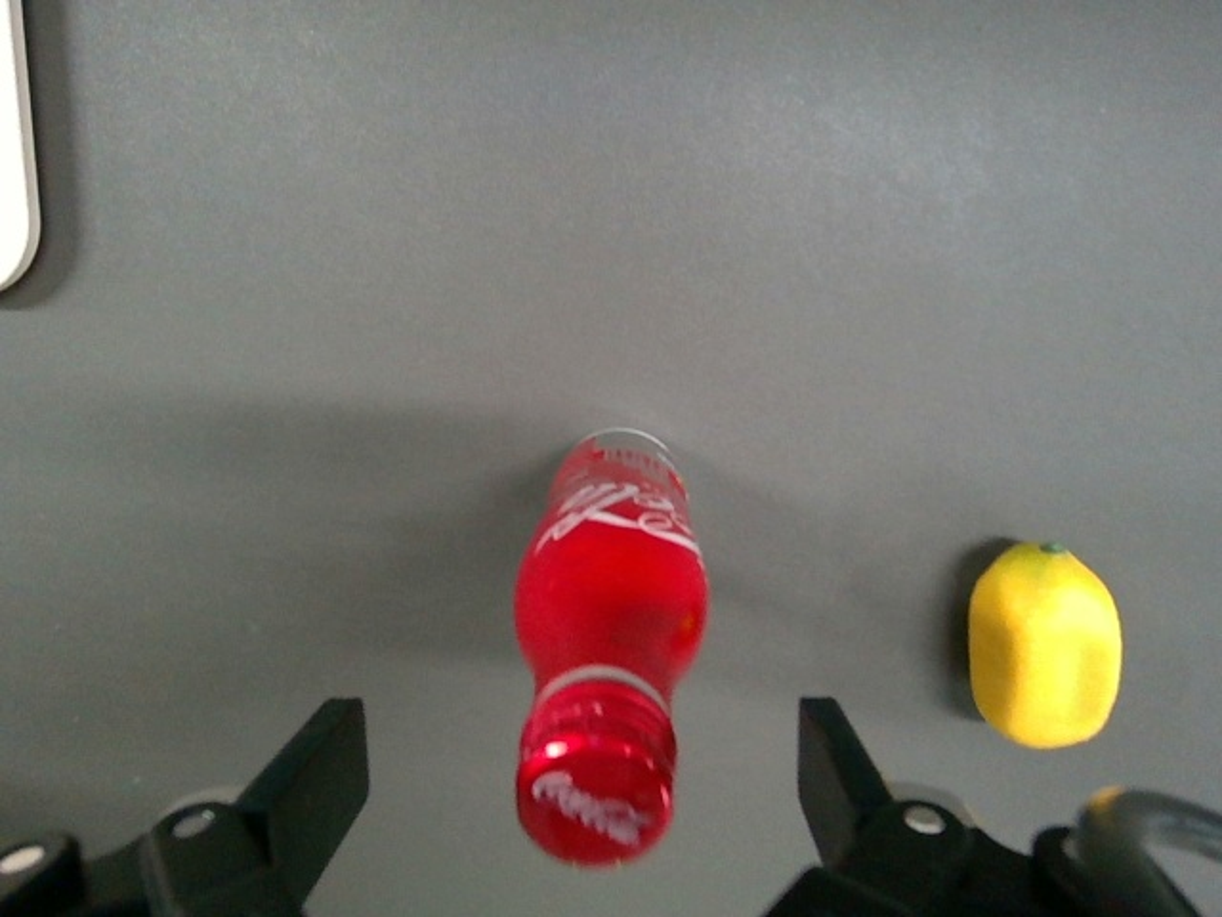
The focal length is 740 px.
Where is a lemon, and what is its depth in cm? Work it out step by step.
Pixel: (1043, 646)
Opposite edges: (1044, 547), (1044, 749)
Size in pixels = 749 - 547 = 202 px
Physical size ~ 7.8 cm
Depth = focal length * physical size / size in pixels = 740 * 7.8 / 202 = 28.6 cm
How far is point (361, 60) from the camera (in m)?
0.259
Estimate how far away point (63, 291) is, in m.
0.280
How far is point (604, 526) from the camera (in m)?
0.181
